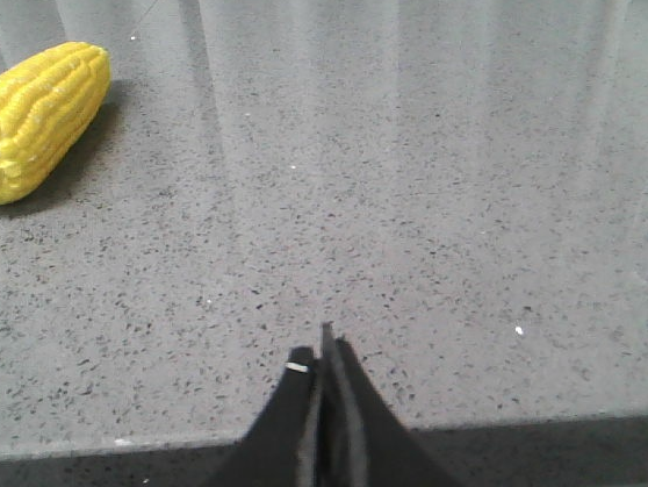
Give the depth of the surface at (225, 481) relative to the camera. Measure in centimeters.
Close to 7.0 cm.
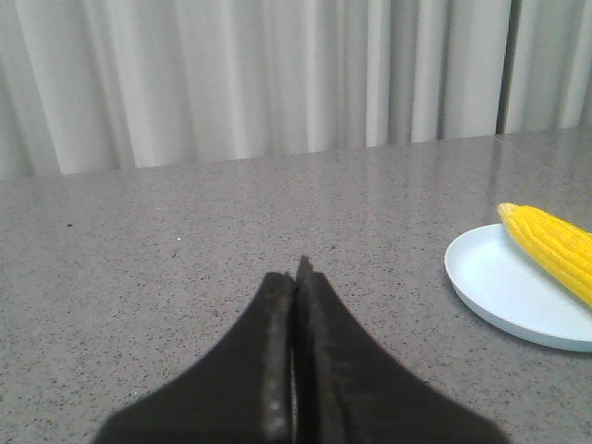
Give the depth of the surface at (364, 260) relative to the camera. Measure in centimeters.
Close to 48.5 cm.
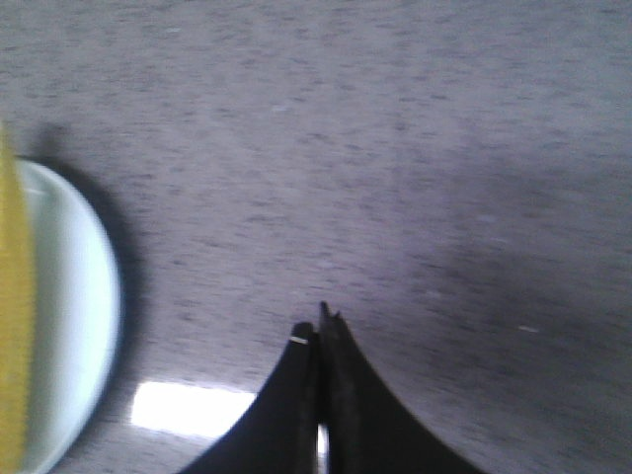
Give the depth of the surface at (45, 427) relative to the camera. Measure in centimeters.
Close to 24.1 cm.
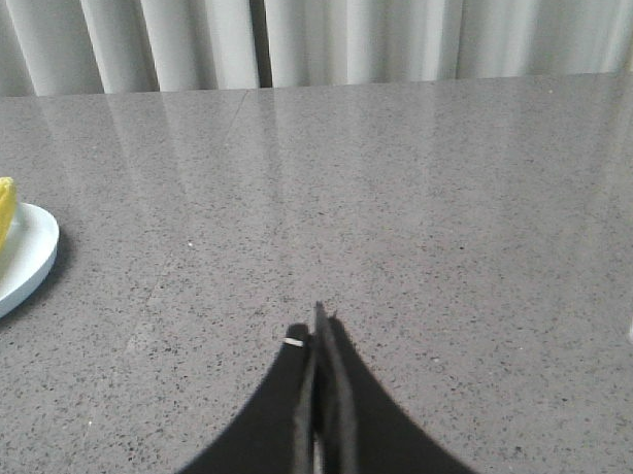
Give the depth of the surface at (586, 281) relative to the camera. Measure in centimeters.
Close to 36.6 cm.
